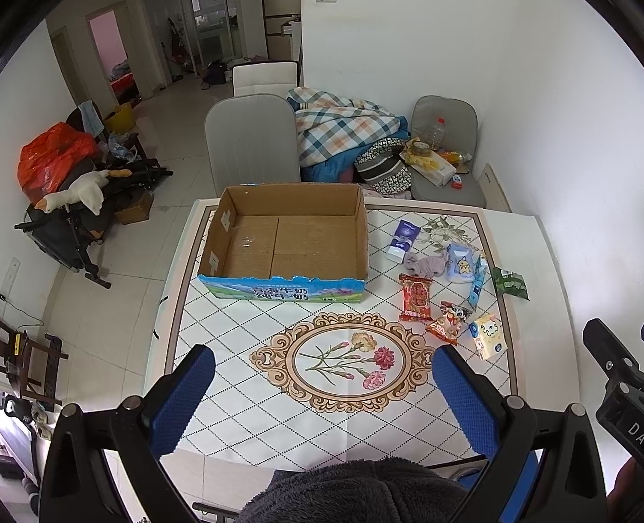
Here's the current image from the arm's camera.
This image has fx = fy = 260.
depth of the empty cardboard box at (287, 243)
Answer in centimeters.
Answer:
roughly 61.4 cm
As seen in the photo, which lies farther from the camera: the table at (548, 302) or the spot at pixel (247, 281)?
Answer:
the table at (548, 302)
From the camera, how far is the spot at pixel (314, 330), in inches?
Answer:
roughly 20.4 in
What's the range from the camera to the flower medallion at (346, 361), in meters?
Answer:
roughly 0.484 m
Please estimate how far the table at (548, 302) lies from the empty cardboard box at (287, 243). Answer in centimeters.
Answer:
roughly 74.2 cm
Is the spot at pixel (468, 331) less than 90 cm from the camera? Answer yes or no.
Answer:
yes
